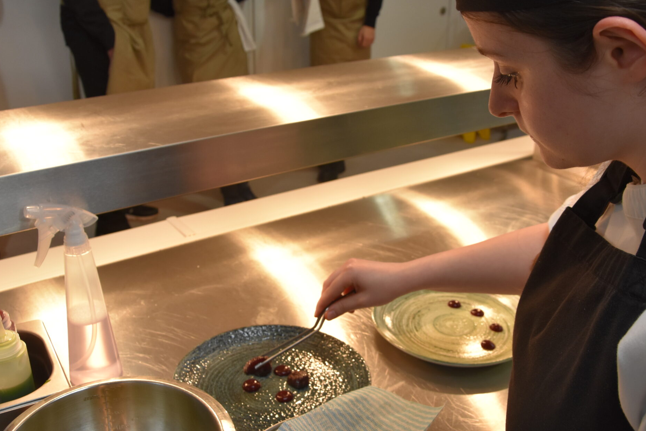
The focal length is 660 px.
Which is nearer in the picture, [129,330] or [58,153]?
[58,153]

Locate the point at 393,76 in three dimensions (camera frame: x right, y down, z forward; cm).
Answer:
(15, -30, 142)

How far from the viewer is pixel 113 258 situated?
1.56 metres

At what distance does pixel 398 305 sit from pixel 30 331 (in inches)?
27.2

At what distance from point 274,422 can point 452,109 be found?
68 cm

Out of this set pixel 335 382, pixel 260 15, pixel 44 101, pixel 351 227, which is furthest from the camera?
pixel 260 15

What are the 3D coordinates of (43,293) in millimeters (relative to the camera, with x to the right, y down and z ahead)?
(-584, 163, 1401)

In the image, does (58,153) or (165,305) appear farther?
(165,305)

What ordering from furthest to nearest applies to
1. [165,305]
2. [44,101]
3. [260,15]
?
[260,15] > [44,101] > [165,305]

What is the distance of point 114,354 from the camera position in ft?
3.58

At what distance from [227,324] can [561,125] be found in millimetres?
796

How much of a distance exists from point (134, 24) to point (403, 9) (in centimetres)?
259

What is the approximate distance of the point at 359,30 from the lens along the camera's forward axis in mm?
4837

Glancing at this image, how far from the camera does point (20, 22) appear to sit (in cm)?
416

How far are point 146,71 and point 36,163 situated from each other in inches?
135

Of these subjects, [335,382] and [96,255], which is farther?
[96,255]

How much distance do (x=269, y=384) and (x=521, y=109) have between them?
2.07 ft

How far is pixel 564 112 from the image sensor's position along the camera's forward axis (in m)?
0.76

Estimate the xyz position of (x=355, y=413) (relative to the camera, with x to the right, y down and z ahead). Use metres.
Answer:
(0.05, 0.30, 1.01)

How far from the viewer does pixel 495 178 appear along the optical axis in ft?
6.69

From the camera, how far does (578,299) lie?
0.88m

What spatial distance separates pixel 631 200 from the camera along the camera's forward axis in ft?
2.81

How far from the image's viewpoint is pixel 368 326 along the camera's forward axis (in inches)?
53.2
